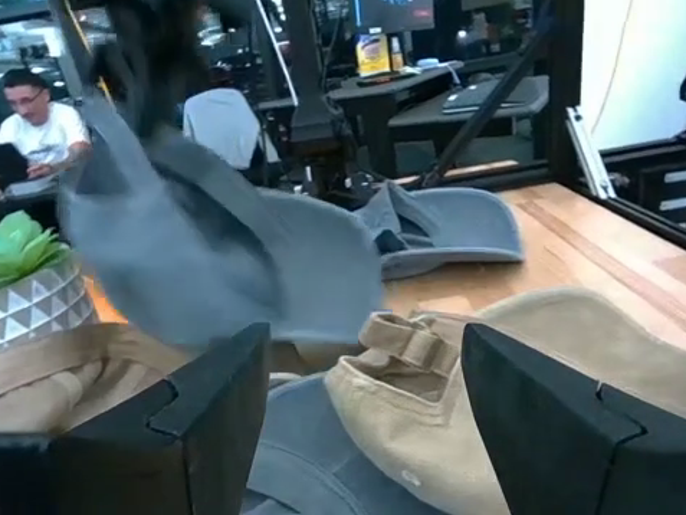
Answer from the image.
[INFO] point <435, 282> depth value: 50.9 centimetres
[INFO] point <512, 488> range from camera: 8.6 centimetres
[INFO] closest between point <486, 265> and point <449, 360>: point <449, 360>
[INFO] viewer distance to point <593, 206>: 64.2 centimetres
